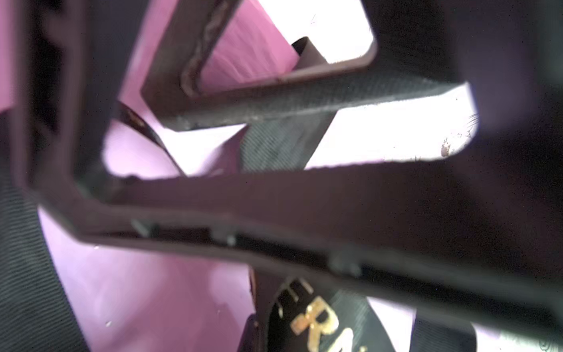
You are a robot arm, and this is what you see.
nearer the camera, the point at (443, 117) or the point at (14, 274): the point at (14, 274)
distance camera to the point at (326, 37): 19.4 centimeters
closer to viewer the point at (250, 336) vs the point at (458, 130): the point at (250, 336)
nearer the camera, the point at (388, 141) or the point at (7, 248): the point at (7, 248)
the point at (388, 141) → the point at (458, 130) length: 9.4 centimeters
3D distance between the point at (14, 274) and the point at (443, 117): 28.9 centimeters
